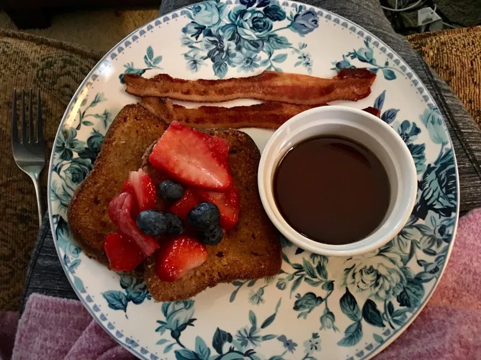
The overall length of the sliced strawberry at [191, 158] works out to 4.8 centimetres.
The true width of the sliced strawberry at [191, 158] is 3.0 centimetres.
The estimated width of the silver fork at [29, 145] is 2.2 centimetres.
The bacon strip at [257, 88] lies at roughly 38.8 centimetres from the camera.
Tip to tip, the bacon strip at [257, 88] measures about 15.6 centimetres.
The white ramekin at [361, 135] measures 9.1 centimetres across.
